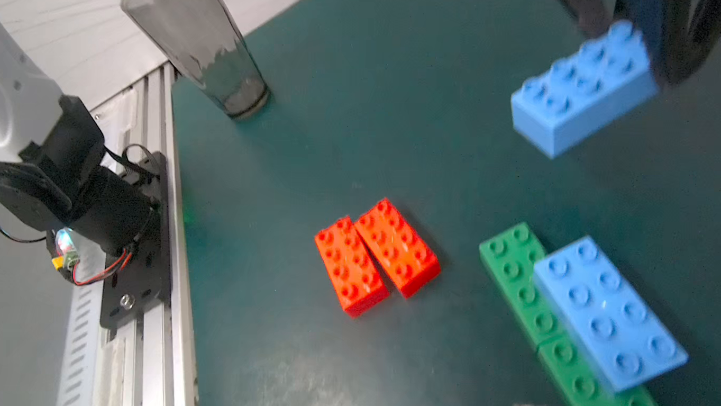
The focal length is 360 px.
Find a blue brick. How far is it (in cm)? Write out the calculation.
Location: (609, 313)
Opposite edges: (574, 338), (638, 294)
Size in the image = √((638 - 574)² + (338 - 294)²) = 78 px
Physical size ≈ 3.7 cm
Depth = focal length × physical size / size in the image = 360 × 3.7 / 78 = 17.1 cm
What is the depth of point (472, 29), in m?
0.37
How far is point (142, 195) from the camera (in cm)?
36.2
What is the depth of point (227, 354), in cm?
27.8
